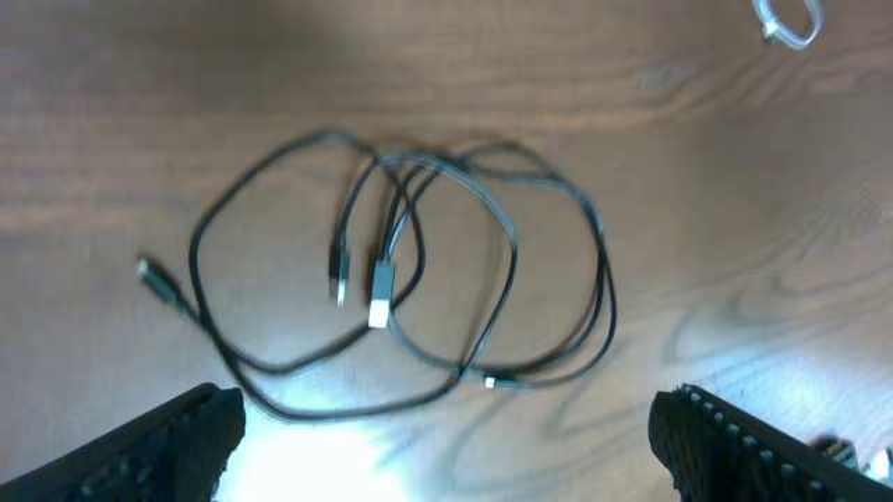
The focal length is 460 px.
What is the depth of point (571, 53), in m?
0.383
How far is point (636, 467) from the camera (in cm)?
39.9
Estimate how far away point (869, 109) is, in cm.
57.3
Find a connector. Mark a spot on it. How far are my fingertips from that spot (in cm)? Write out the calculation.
Where the fingertips would meet: pixel (445, 412), depth ≈ 9.5 cm
Connector: pixel (383, 274), depth ≈ 29.3 cm
Ahead = object depth - fingertip depth = 29.3 - 9.5 = 19.8 cm
Right of the fingertips ≈ -4.2 cm
Down from the fingertips ≈ -1.9 cm
Distance = √(ahead² + right² + down²) = √(19.8² + (-4.2)² + (-1.9)²) = 20.3 cm
